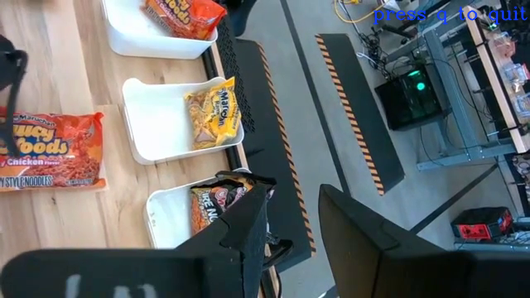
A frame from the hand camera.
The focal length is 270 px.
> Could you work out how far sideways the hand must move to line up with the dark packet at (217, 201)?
Should be 9.8cm left.
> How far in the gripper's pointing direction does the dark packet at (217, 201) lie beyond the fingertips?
About 29.1cm, forward only.
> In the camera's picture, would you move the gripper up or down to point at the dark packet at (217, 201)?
Down, toward the dark packet at (217, 201).
